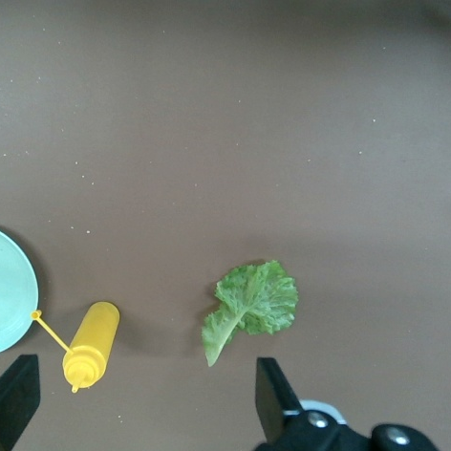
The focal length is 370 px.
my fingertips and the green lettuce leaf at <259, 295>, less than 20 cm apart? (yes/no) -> No.
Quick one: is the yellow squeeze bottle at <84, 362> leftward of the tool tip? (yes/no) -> Yes.
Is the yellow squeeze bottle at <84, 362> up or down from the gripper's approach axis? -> Down.
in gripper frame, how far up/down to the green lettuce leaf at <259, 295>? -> Down 2.9 in.
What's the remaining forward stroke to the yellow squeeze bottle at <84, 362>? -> Around 8.5 in.
